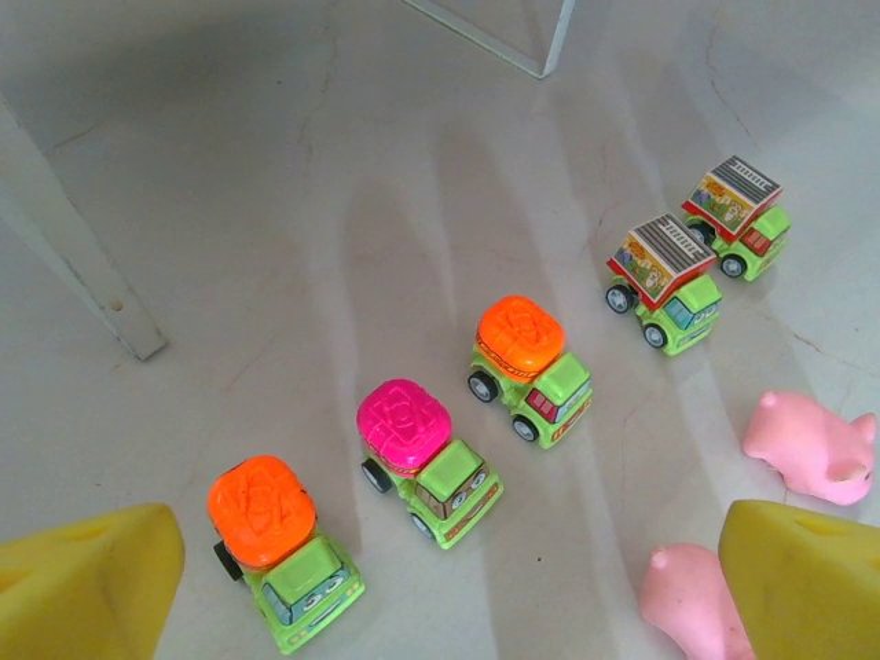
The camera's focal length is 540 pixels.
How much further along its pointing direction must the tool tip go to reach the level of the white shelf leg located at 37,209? 7.1 cm
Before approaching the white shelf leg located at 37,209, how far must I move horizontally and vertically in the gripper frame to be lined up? left 10.9 cm; up 3.9 cm
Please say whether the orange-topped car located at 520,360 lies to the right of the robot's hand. yep
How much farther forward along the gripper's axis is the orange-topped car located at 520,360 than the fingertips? 9.5 cm
